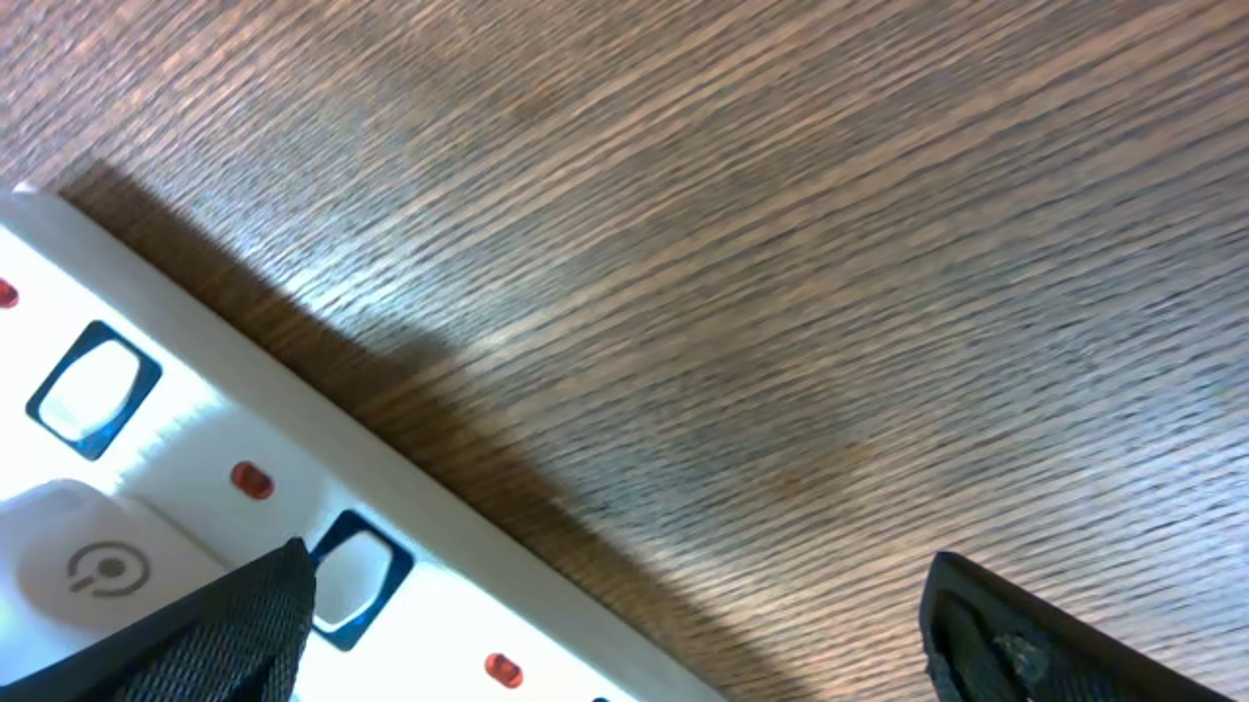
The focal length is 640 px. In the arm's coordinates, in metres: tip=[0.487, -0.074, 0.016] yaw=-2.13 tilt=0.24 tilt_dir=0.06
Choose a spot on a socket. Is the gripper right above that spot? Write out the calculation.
Socket: pixel (178, 490)
Spot straight below the gripper: (638, 500)
Offset right in the picture ≈ -0.076 m
Offset up in the picture ≈ 0.008 m
Picture right, in the arm's axes = (cos(yaw), sin(yaw)) = (cos(-2.13), sin(-2.13)) = (-0.531, -0.848)
Picture up, in the arm's axes = (-sin(yaw), cos(yaw)) = (0.848, -0.531)
Move = offset right * picture right + offset up * picture up = -0.076 * (-0.531, -0.848) + 0.008 * (0.848, -0.531) = (0.047, 0.060) m
Target = tip + move = (0.487, -0.074) + (0.047, 0.060) = (0.534, -0.014) m
Length of the move = sqrt(0.047^2 + 0.060^2) = 0.076 m
Lined up (within 0.02 m)? 0.076 >= 0.02, so no
